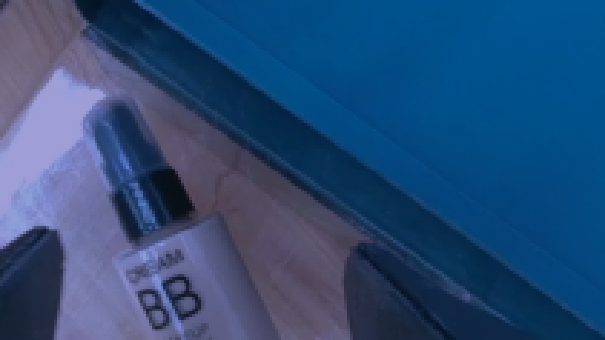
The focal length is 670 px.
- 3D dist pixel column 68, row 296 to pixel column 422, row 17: 212 millimeters
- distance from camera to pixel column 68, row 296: 297 millimeters
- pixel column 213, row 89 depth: 221 millimeters
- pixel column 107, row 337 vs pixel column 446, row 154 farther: pixel column 107, row 337
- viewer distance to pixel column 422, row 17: 165 millimeters
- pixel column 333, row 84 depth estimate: 161 millimeters
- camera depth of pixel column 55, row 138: 300 millimeters
